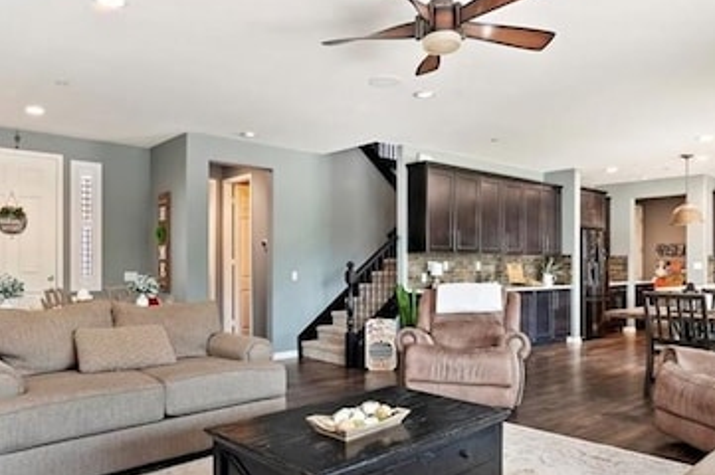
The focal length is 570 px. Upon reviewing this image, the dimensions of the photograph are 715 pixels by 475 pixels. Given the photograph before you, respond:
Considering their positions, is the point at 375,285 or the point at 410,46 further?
the point at 375,285

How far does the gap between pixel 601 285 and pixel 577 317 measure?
3.61 ft

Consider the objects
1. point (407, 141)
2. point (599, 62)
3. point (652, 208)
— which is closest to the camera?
point (599, 62)

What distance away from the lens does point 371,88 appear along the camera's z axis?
192 inches

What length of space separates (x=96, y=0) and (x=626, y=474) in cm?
400

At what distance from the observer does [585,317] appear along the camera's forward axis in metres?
9.37

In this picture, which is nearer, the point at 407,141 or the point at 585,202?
the point at 407,141

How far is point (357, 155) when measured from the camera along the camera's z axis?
829 centimetres

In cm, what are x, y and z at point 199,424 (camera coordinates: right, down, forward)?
(-98, 116, 344)

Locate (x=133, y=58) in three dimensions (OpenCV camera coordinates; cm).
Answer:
(-160, -127, 408)

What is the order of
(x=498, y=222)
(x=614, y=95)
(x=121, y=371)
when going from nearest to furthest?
1. (x=121, y=371)
2. (x=614, y=95)
3. (x=498, y=222)

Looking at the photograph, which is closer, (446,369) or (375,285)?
(446,369)

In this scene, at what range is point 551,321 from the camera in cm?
878

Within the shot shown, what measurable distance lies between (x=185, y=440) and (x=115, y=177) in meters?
4.51

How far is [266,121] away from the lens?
5921 millimetres

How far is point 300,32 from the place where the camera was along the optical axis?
3.67 metres

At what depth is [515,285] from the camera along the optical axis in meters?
8.54

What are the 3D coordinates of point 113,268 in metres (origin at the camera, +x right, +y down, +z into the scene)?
(-3.00, 0.39, 6.89)

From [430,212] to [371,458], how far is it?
5536 millimetres

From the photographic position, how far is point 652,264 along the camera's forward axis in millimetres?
11699

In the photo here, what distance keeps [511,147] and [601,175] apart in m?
3.11

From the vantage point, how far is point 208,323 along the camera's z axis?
13.9 ft

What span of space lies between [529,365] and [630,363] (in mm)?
1254
